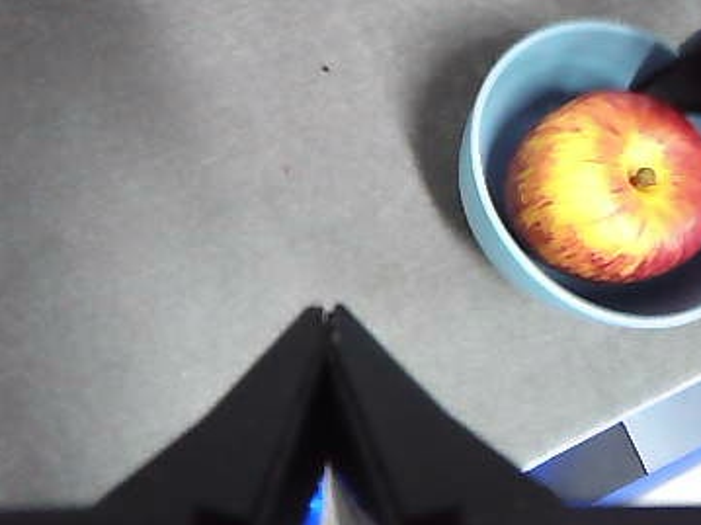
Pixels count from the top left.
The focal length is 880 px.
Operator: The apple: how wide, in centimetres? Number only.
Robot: 7.2
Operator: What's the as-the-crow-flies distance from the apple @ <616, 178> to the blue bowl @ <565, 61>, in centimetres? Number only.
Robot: 5.8
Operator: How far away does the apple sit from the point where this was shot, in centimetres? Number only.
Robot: 32.0
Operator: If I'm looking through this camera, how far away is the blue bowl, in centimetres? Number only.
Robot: 35.5
